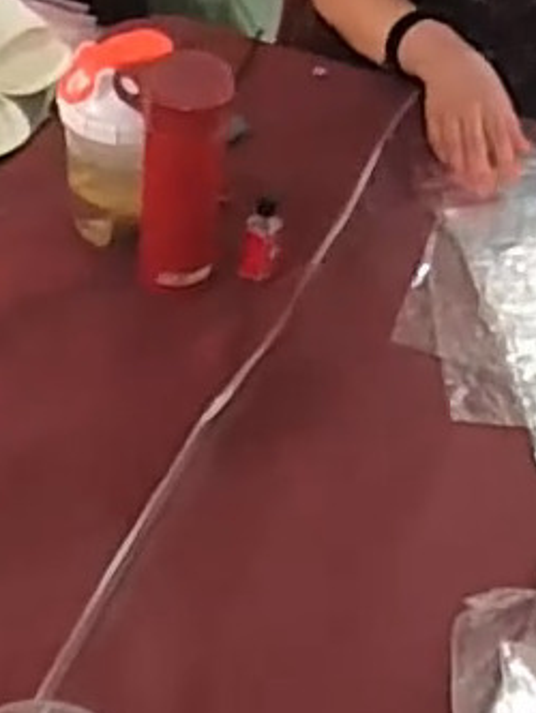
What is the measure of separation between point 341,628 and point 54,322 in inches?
13.86

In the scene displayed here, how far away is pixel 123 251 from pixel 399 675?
1.428 feet

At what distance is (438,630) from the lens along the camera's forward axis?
81.0 cm

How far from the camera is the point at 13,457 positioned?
88.2cm

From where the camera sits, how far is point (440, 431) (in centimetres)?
92.8

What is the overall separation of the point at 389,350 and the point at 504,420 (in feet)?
0.36

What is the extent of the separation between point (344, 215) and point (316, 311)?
131mm

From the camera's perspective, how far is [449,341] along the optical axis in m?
0.99

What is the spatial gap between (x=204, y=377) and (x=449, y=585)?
253 millimetres

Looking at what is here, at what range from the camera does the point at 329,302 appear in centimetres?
99.4

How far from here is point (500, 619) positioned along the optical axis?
0.82 meters

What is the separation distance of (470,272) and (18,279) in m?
0.39

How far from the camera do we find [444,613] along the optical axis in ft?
2.69

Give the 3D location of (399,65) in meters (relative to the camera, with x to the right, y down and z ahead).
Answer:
(0.128, -0.285, 1.159)

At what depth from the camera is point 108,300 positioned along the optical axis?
99.2 centimetres

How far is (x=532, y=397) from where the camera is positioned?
95.5 centimetres

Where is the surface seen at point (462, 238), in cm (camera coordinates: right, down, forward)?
(17.3, -10.6, 106.7)

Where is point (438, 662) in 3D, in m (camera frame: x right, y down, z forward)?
(0.112, 0.201, 0.798)
